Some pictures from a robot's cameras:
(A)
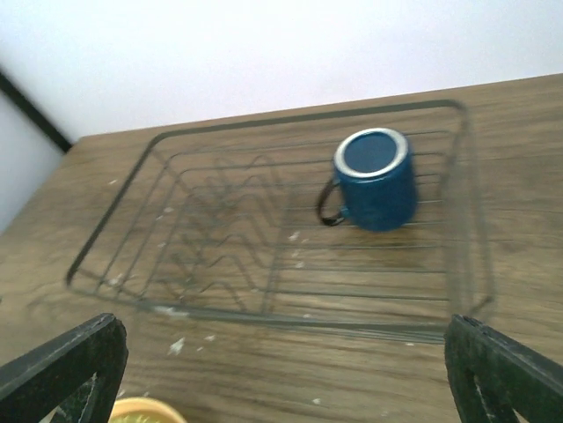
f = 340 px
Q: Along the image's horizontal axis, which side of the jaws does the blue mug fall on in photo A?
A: right
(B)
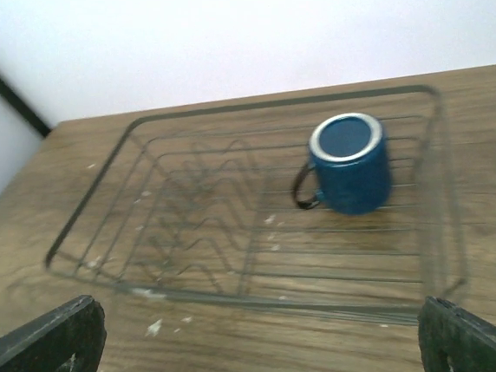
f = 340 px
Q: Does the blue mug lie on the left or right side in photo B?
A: right
